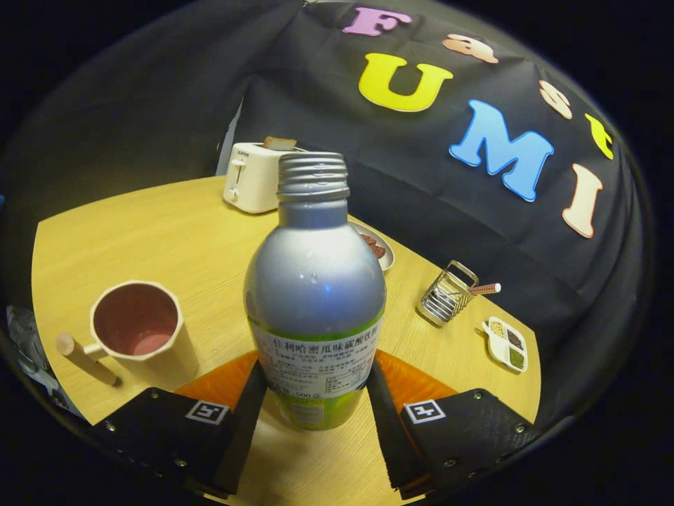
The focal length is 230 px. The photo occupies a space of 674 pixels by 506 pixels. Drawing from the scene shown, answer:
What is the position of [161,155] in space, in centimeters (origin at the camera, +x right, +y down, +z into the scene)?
(-65.1, -43.8, 60.3)

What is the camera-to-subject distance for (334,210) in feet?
0.284

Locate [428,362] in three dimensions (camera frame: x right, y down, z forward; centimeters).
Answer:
(14.1, 18.6, 28.9)

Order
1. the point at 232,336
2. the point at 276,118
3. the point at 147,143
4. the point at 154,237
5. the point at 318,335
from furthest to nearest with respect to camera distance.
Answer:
the point at 276,118 > the point at 147,143 > the point at 154,237 > the point at 232,336 > the point at 318,335

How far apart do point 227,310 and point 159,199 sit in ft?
1.523

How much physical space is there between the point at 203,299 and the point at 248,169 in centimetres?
31.8

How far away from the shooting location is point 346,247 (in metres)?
0.087

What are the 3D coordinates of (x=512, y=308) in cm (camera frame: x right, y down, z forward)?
(60.2, 20.1, 58.8)

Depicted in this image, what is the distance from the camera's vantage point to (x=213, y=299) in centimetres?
28.7

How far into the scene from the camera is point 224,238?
1.380ft

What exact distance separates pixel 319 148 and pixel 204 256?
0.622 meters

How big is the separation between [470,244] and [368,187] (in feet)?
1.284

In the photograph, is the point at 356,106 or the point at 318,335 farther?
the point at 356,106

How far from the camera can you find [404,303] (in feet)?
1.314

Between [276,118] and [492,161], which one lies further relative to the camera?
[276,118]

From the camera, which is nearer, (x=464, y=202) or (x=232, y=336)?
(x=232, y=336)

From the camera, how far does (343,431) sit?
0.169 meters

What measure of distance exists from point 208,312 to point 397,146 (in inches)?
28.13

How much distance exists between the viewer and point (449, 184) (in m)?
0.615

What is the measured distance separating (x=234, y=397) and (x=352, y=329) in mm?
67

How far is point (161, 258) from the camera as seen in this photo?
1.026ft

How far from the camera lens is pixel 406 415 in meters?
0.065

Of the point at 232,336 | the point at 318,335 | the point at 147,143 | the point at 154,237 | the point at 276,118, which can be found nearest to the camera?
the point at 318,335
